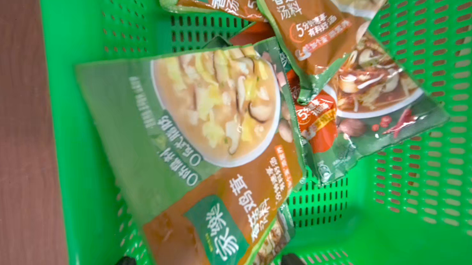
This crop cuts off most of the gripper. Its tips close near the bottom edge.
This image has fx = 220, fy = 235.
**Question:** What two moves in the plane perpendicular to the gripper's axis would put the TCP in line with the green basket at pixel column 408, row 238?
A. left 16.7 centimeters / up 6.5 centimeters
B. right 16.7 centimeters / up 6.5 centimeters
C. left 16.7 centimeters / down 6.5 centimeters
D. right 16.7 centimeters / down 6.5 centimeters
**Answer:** D

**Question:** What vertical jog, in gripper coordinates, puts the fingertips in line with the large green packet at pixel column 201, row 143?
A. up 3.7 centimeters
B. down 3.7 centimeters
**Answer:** A

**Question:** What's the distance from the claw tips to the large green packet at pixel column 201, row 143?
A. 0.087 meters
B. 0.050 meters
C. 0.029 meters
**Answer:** B

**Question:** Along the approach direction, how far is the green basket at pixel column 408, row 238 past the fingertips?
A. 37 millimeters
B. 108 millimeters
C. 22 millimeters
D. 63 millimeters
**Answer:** D

